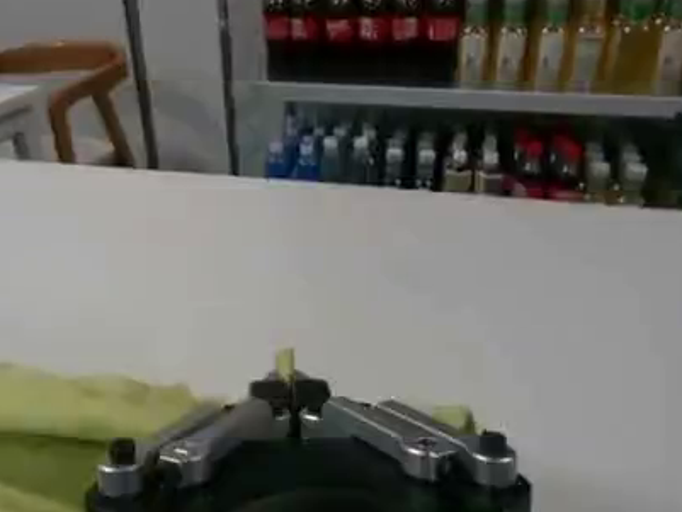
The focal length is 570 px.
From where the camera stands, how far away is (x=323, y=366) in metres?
0.361

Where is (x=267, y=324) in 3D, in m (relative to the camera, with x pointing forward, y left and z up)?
(0.399, 0.053, -0.049)

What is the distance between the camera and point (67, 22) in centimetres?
199.3

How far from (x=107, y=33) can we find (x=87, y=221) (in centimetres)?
173.1

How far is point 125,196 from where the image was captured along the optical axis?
1.952ft

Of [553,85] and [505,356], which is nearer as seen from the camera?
[505,356]

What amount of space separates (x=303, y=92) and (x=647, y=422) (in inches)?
43.84

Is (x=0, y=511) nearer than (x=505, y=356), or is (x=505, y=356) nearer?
(x=0, y=511)

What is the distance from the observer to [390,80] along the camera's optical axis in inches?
50.12

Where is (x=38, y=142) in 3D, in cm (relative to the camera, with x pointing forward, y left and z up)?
(112.3, 63.7, 24.1)

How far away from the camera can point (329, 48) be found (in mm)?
1301

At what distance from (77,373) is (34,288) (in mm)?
128

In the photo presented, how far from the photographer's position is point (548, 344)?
385 millimetres

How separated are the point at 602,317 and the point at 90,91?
1436 millimetres

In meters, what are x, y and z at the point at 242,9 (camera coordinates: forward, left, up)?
(1.807, 0.321, 0.794)

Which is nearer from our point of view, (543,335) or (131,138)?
(543,335)

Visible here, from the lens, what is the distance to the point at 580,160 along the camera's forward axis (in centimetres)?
131.8

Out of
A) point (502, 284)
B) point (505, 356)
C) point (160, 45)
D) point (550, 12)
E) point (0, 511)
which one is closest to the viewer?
point (0, 511)

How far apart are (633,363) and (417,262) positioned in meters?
0.171

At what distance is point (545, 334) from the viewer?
39.6 cm

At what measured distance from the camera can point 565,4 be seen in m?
1.151

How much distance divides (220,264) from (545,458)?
0.937 ft

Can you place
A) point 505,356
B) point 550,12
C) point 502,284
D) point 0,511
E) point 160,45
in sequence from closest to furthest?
point 0,511 < point 505,356 < point 502,284 < point 550,12 < point 160,45
